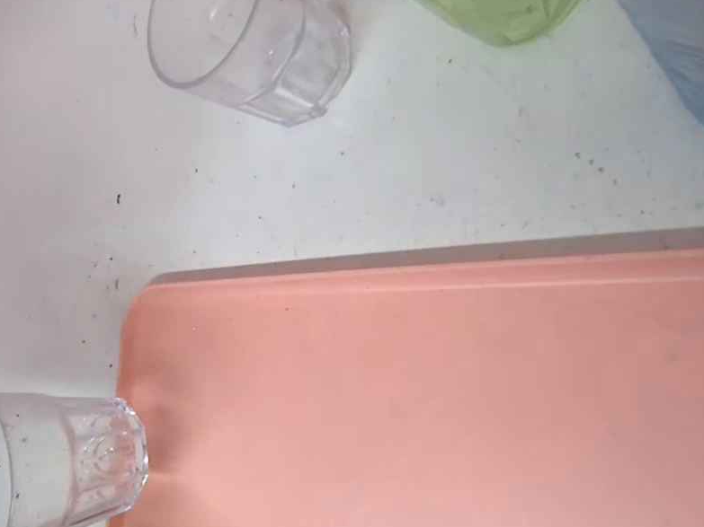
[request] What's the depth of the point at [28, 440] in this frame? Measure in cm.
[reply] 29.4 cm
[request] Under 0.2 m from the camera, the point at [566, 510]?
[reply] no
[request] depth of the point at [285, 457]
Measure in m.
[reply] 0.332 m
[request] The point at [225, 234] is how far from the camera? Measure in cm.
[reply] 38.8 cm
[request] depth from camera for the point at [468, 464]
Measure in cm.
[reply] 28.1 cm
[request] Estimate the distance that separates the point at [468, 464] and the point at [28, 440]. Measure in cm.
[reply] 22.1 cm
